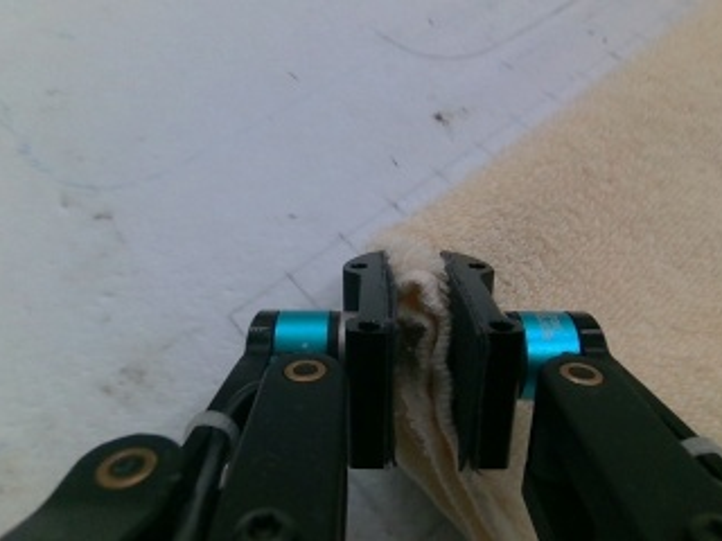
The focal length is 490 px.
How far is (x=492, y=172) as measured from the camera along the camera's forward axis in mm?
154

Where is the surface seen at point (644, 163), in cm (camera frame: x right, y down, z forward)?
(9.3, -3.5, 15.9)

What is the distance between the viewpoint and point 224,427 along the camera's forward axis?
6.7 cm

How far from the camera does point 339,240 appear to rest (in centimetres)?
14.3

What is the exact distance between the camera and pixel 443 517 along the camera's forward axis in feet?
0.289

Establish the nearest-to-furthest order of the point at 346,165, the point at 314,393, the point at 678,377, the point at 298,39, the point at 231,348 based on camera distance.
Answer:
the point at 314,393 → the point at 678,377 → the point at 231,348 → the point at 346,165 → the point at 298,39

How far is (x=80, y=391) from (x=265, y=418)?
8.2 cm

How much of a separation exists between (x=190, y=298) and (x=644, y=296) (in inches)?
4.58

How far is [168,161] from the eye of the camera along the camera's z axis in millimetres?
159

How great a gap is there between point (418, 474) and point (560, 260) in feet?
0.220

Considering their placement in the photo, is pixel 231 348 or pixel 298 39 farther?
pixel 298 39

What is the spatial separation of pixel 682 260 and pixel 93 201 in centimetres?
17.0

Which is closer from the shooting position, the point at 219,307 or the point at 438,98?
the point at 219,307

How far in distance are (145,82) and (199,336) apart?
4.25 inches

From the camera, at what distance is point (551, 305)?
11.6 cm

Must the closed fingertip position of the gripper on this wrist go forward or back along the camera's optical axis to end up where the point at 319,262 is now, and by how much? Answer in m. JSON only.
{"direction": "forward", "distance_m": 0.026}

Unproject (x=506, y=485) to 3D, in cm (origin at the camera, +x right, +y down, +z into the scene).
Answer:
(2.6, 3.9, 8.8)

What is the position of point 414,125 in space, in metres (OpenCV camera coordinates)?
(0.018, -0.050, 0.169)

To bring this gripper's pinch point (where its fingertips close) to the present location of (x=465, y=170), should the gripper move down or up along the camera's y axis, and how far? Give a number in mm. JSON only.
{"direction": "up", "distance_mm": 40}

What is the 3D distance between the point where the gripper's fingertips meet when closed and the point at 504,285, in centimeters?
2.5

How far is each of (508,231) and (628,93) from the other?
0.304 feet

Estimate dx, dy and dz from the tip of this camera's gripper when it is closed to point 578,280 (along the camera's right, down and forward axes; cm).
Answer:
(4.4, -0.5, 0.9)

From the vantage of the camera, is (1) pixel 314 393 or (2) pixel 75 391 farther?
(2) pixel 75 391

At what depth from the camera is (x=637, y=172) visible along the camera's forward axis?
0.155 m

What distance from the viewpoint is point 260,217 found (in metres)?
0.148

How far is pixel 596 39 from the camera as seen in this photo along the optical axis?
0.644 ft

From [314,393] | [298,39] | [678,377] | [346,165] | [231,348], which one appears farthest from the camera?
[298,39]
